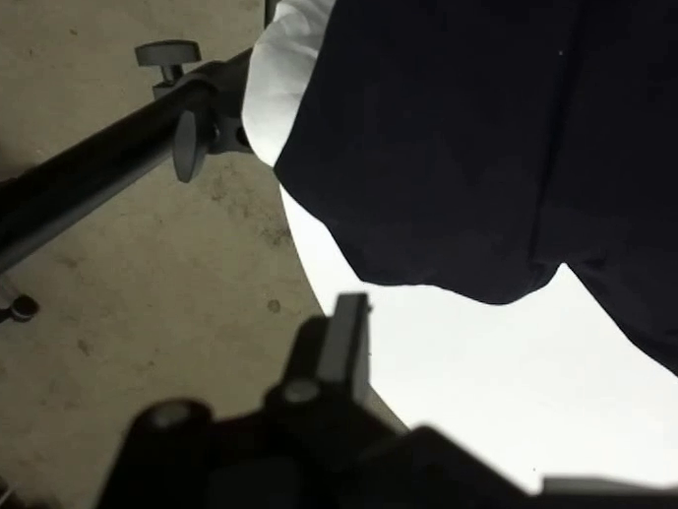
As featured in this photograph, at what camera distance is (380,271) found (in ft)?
1.20

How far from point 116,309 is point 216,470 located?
1.97m

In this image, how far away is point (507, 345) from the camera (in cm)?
68.0

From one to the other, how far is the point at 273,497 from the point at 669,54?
0.847 ft

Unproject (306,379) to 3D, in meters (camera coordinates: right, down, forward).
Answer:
(-0.005, 0.021, 0.121)

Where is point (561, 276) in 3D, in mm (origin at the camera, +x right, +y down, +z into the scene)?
(196, 19, 618)

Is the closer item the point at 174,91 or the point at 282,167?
the point at 282,167

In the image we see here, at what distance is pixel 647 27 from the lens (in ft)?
0.95

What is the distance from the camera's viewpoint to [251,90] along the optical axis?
1.173 ft

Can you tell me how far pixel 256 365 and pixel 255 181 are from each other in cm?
53.2

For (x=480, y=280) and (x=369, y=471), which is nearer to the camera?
(x=369, y=471)

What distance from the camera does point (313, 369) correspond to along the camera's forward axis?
0.421 feet

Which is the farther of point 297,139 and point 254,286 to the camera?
point 254,286

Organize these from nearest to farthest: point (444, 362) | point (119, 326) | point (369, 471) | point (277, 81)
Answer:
point (369, 471) → point (277, 81) → point (444, 362) → point (119, 326)

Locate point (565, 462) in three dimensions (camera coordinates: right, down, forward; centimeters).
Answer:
(23.3, 21.4, 72.6)

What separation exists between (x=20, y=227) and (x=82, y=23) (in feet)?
4.67

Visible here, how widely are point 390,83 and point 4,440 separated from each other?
2.50m

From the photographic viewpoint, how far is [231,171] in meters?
1.64

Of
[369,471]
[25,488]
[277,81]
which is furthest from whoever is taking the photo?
[25,488]

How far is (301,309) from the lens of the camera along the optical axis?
69.58 inches

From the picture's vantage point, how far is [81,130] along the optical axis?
172.8 cm

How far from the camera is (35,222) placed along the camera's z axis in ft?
1.01

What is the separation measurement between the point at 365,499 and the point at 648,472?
696 mm
